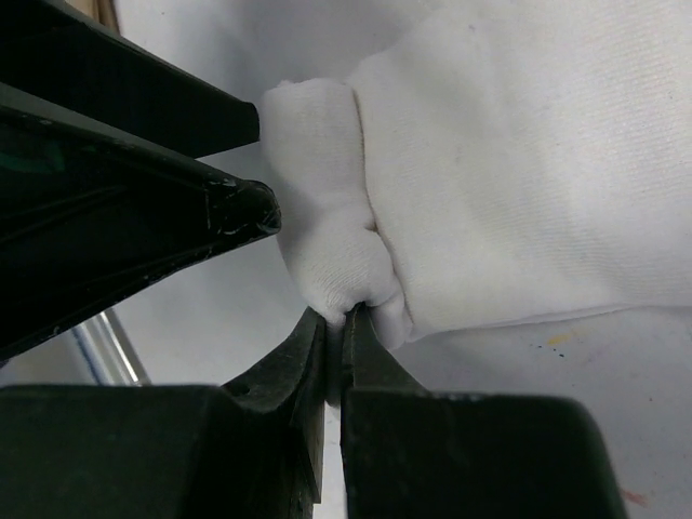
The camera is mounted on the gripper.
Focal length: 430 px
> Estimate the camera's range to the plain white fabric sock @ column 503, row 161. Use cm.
~11.5 cm.
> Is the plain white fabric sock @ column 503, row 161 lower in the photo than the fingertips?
No.
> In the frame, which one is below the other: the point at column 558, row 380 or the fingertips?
The point at column 558, row 380.
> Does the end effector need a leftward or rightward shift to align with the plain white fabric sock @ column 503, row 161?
Right.
